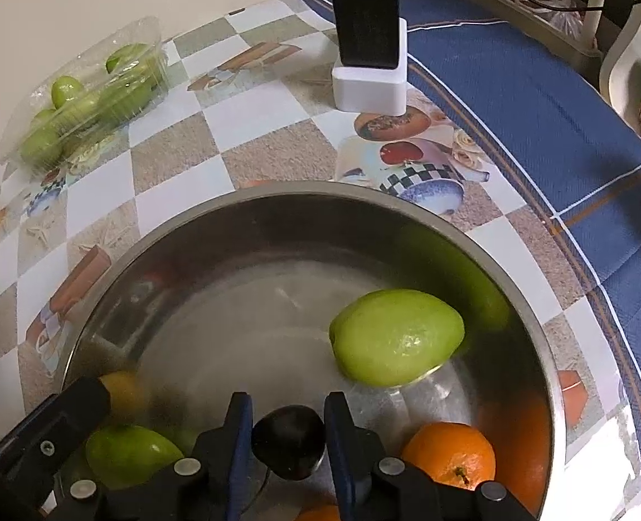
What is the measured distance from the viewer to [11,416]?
15.1 centimetres

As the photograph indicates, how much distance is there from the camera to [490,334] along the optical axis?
0.133m

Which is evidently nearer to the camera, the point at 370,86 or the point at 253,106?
the point at 370,86

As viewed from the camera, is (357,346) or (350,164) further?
(350,164)

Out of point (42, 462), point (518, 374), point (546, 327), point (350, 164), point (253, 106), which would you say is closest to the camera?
point (42, 462)

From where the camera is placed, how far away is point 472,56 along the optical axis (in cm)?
25.1

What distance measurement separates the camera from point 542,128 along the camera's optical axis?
20.6 cm

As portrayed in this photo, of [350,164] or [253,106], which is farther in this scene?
[253,106]

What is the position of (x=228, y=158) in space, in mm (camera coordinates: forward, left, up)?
(216, 59, 69)

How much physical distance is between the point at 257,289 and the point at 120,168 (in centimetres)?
16.6

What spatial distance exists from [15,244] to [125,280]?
19.4 centimetres

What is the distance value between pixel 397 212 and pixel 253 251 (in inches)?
2.86

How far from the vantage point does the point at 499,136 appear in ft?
0.667

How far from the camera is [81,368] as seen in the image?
0.444 ft

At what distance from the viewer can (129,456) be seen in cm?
11.0

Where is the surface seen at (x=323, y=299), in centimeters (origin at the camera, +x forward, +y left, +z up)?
(16.4, -0.1, -1.9)

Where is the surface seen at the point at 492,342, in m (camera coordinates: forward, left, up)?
(0.132, -0.075, -0.033)

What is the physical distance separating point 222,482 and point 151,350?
0.117 metres

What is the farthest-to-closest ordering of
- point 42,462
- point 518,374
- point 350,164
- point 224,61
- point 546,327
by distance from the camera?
point 224,61 > point 350,164 > point 546,327 > point 518,374 > point 42,462

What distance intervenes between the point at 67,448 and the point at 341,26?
9.67 inches

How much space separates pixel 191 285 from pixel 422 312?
4.50 inches

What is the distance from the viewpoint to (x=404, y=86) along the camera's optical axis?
199 millimetres

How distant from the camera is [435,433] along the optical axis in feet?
0.363
